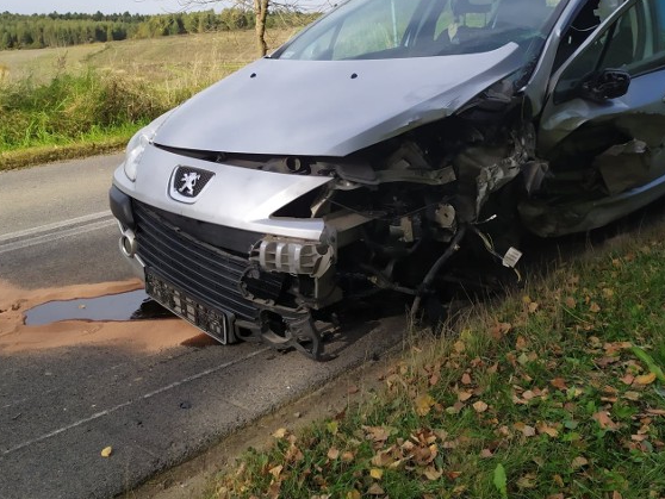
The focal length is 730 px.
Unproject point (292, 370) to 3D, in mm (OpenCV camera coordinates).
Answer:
(-196, 596, 3627)

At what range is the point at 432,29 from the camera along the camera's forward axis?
14.4ft

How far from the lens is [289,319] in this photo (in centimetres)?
314

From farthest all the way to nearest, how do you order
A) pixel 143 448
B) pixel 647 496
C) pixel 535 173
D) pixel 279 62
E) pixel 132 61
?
pixel 132 61
pixel 279 62
pixel 535 173
pixel 143 448
pixel 647 496

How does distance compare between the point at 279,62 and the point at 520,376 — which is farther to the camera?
the point at 279,62

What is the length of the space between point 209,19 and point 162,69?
2.18 meters

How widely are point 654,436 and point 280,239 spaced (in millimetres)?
1625

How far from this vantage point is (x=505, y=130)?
3511 millimetres

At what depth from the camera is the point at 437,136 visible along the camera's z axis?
3.37 metres

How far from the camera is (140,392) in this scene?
343 centimetres

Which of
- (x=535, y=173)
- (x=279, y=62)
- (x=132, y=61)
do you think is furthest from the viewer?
(x=132, y=61)

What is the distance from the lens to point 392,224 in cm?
321

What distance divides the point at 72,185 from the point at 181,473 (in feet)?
18.7

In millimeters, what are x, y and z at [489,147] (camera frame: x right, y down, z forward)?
(751, -492, 3469)

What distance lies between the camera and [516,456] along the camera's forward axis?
8.79 feet

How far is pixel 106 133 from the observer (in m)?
10.9

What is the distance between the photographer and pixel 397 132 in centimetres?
314

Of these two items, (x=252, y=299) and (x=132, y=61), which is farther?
(x=132, y=61)

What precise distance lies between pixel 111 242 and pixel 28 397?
95.7 inches

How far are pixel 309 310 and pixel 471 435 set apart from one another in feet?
2.72

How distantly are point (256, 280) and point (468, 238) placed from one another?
1055 mm

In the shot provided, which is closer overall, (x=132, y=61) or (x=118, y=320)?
(x=118, y=320)

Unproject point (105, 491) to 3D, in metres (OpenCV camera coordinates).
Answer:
(-0.84, 0.89, 2.75)
